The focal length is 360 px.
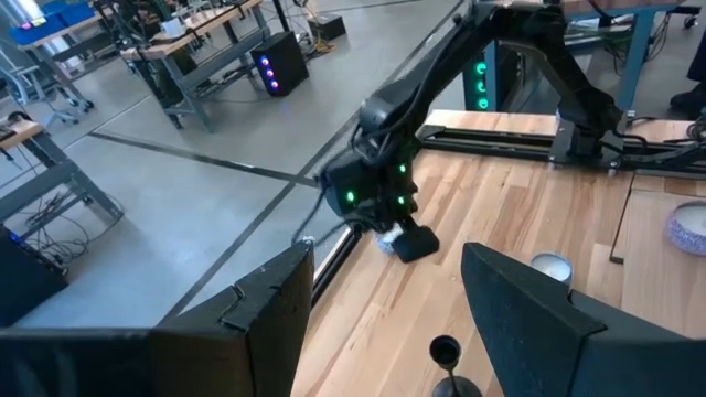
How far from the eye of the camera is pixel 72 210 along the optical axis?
9.879ft

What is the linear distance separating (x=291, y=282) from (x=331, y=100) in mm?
3464

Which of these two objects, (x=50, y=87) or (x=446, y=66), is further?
(x=50, y=87)

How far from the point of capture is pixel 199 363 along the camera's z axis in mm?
44

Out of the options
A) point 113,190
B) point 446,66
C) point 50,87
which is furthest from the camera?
point 50,87

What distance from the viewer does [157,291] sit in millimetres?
2115

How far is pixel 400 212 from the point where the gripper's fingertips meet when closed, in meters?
0.436

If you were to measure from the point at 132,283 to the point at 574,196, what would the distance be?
96.29 inches

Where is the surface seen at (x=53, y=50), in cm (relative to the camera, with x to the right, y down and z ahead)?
(-430.0, -216.0, 503.2)

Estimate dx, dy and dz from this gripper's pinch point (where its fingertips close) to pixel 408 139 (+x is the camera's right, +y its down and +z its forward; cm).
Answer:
(6.1, -10.2, 36.6)

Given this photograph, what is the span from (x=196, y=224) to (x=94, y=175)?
74.56 inches

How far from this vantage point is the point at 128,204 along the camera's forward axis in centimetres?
297.7

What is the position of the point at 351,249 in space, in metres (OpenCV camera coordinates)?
(-0.008, 0.100, 0.746)

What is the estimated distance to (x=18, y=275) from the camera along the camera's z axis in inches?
86.18

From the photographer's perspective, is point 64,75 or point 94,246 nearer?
point 94,246

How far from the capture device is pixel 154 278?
2.207 m

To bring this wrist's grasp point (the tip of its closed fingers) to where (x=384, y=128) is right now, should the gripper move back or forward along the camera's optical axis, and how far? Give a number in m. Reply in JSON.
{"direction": "forward", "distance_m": 0.349}

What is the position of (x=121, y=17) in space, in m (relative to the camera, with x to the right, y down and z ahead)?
(-2.078, -1.645, 3.143)

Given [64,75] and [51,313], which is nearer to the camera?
[51,313]

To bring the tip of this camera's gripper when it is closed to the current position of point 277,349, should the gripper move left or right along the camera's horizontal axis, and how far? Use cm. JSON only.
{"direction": "left", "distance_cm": 2.6}

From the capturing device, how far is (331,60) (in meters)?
4.192

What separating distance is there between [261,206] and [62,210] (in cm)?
163.6

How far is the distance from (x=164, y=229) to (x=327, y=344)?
7.771 ft

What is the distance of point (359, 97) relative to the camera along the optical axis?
330.2 centimetres

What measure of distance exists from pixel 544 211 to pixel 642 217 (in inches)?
9.35

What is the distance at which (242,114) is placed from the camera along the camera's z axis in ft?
12.190

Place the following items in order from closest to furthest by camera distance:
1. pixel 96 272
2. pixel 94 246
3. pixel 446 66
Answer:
pixel 446 66
pixel 96 272
pixel 94 246
